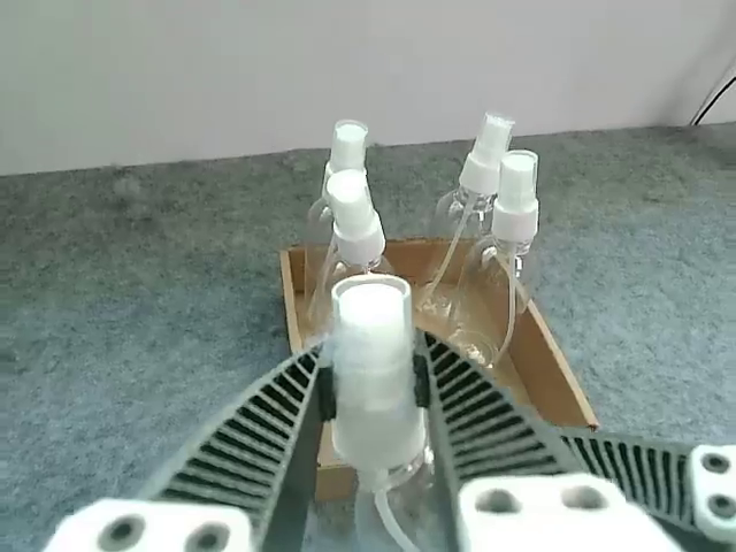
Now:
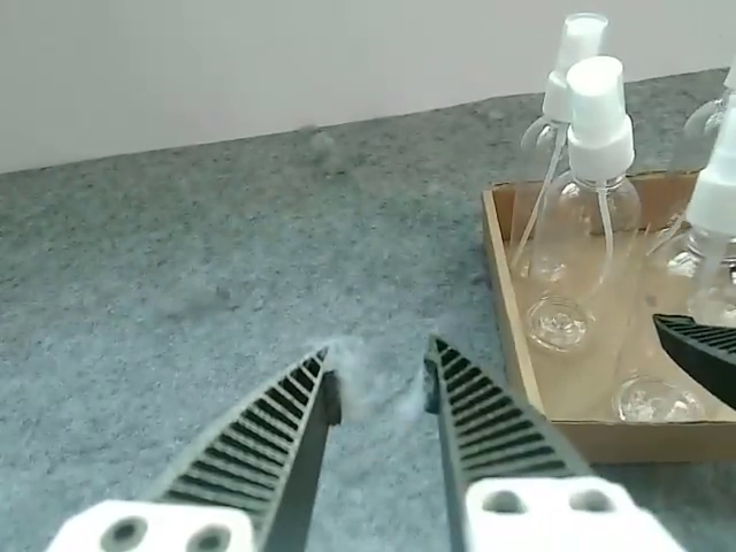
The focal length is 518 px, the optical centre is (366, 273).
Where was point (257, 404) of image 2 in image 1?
on the gripper
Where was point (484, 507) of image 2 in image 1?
on the gripper
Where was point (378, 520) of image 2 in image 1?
hidden
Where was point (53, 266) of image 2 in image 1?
out of view
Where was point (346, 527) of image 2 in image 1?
hidden
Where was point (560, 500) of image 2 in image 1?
on the gripper
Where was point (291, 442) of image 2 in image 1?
on the gripper
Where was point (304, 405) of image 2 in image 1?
on the gripper
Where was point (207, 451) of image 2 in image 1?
on the gripper
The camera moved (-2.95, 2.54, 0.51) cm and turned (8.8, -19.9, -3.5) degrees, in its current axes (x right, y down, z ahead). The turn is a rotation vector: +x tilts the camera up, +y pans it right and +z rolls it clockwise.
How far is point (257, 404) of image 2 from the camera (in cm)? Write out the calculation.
Match in image 1: it moves with the camera, so can't triangulate
Depth ~ 10.7 cm
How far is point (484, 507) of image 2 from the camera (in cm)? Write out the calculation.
Match in image 1: it moves with the camera, so can't triangulate
Depth ~ 7.7 cm
